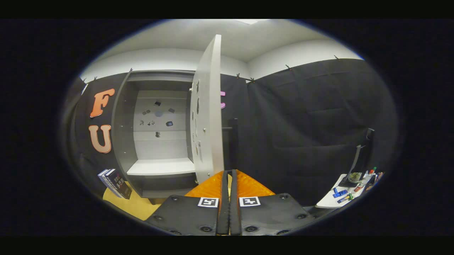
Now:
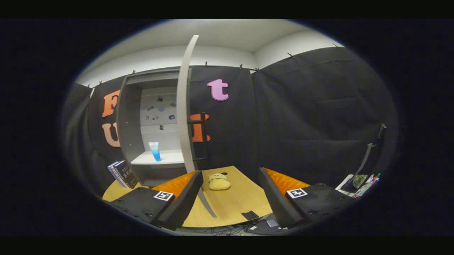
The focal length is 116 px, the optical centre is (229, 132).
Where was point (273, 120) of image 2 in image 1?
[267, 129]
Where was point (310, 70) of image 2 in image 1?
[305, 83]
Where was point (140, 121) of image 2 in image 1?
[133, 126]
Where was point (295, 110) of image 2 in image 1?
[289, 120]
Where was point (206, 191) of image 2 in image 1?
hidden
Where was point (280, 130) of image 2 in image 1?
[274, 139]
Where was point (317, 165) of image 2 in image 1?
[311, 170]
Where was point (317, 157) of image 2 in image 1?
[311, 163]
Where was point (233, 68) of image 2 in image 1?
[231, 77]
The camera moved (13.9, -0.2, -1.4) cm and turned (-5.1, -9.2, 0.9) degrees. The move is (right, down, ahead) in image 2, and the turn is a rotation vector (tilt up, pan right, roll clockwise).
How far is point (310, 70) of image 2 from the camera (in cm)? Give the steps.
Same point in image 1: (305, 83)
Lens distortion: too large to triangulate
Depth ≈ 69.9 cm
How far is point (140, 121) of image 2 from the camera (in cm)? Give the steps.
Same point in image 1: (133, 126)
Lens distortion: too large to triangulate
Depth ≈ 69.5 cm
